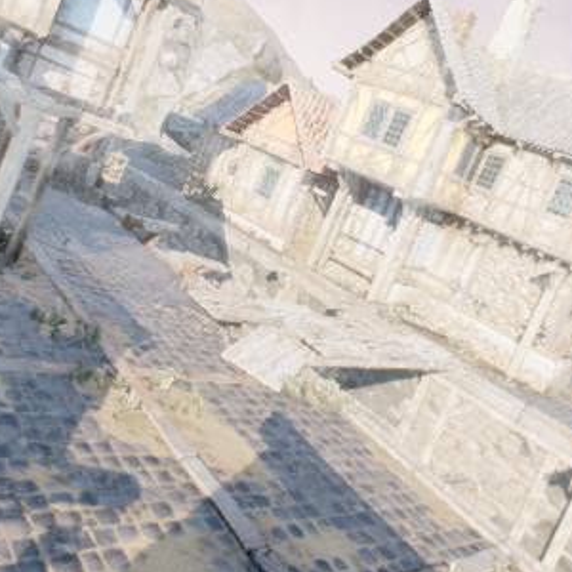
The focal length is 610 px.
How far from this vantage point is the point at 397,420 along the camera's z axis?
18.8m

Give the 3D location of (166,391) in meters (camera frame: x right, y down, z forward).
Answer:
(-1.71, 1.42, 8.98)

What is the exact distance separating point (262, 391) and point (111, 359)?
104 inches

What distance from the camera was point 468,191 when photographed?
2092 centimetres

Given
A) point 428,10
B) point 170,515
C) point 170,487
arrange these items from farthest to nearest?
point 428,10 > point 170,487 > point 170,515

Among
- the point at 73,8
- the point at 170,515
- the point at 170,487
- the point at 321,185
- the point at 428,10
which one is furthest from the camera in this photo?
the point at 321,185

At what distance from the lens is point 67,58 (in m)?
17.9

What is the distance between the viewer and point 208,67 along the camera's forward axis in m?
51.5

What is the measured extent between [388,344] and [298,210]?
30.0 ft

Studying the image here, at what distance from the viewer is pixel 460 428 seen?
17.7m

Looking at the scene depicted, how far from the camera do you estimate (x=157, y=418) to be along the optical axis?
8069 mm

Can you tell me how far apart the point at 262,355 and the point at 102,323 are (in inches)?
118

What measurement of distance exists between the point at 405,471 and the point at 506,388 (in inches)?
343

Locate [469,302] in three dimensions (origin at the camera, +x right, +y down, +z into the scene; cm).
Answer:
(622, 37, 2141)

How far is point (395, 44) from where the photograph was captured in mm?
19332

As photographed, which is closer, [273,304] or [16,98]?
[16,98]

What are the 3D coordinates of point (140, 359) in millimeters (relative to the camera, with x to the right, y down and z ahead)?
(-2246, 1040, 9564)

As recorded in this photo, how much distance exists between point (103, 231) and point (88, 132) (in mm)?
5583

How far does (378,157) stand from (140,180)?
11.5m

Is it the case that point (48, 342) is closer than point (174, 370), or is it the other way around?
point (48, 342)

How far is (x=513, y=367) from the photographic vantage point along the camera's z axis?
20053 millimetres

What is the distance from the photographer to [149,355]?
984 centimetres
